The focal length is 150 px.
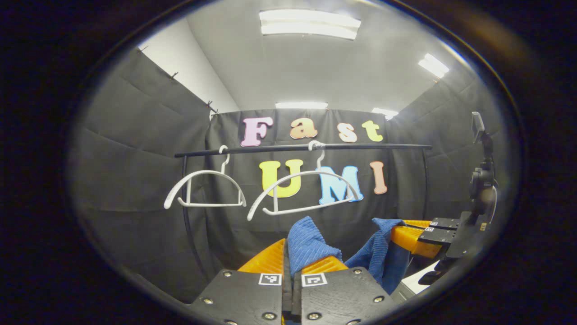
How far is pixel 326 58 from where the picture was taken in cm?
168.2

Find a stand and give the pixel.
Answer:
(481,180)

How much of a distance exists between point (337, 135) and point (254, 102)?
2493 millimetres

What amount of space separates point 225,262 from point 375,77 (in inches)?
137.62

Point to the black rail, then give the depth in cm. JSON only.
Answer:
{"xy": [301, 147], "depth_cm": 38.6}

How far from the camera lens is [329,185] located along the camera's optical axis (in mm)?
931

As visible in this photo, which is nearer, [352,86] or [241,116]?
[241,116]

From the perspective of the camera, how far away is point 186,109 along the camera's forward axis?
3.153 ft

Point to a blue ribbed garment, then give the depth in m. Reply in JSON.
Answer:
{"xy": [311, 246], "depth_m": 0.101}

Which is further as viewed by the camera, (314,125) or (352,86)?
(352,86)

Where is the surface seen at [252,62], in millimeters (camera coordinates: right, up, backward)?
(-612, 1915, -1794)

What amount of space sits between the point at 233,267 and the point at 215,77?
9.487ft

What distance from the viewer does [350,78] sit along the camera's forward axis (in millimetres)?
2050

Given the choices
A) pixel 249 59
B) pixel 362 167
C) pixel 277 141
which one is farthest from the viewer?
pixel 249 59

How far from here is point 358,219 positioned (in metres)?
0.816

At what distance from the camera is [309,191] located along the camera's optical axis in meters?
0.929

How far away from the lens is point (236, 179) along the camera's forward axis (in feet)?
3.454

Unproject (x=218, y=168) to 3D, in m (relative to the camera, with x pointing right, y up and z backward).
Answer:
(-0.579, -0.043, -1.086)

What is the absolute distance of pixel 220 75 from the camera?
1.973 metres

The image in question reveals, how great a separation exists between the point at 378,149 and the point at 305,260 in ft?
3.827
